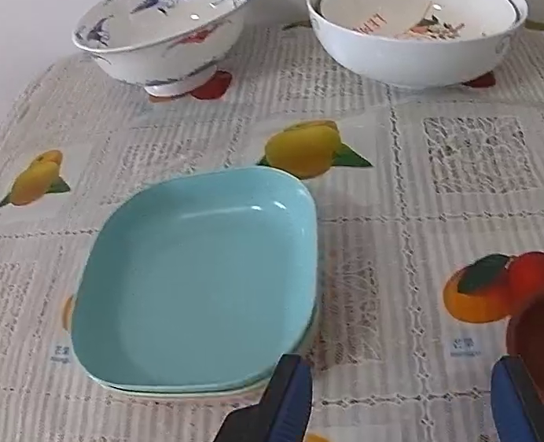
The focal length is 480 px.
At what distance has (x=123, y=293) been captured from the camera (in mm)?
288

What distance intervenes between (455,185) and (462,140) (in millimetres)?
46

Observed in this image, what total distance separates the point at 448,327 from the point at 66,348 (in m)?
0.236

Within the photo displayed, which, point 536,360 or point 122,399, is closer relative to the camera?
point 536,360

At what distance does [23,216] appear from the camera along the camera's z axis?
0.374 m

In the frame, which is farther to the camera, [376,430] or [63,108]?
[63,108]

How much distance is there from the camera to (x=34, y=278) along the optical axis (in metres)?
0.329

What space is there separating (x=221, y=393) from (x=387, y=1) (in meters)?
0.411

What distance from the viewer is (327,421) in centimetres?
22.9

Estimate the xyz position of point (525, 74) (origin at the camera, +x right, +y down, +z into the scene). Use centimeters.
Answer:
(23.1, -14.4, 39.6)

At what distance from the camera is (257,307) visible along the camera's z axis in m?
0.271

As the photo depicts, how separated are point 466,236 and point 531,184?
0.236 feet

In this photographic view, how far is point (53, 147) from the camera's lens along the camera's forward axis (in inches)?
16.97

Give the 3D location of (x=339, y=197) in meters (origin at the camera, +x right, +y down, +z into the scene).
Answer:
(0.045, -0.016, 0.326)

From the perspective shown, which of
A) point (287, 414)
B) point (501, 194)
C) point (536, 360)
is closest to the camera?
point (287, 414)

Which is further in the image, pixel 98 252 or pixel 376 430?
pixel 98 252

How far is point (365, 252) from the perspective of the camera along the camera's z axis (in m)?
0.293

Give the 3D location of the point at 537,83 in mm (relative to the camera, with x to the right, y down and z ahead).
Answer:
(237, -132, 385)

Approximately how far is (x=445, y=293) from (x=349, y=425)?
0.096 meters

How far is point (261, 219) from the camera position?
11.92 inches

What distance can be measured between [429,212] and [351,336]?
0.103 meters

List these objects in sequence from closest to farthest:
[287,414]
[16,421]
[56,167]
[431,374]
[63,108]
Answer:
[287,414], [431,374], [16,421], [56,167], [63,108]

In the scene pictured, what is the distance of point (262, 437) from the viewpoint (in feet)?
0.280
